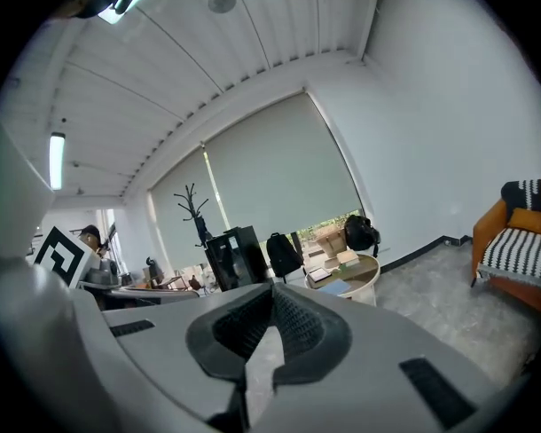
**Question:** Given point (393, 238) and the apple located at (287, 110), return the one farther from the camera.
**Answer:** not visible

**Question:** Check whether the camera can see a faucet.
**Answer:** no

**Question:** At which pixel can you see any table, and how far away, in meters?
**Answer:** (366, 276), 0.8 meters

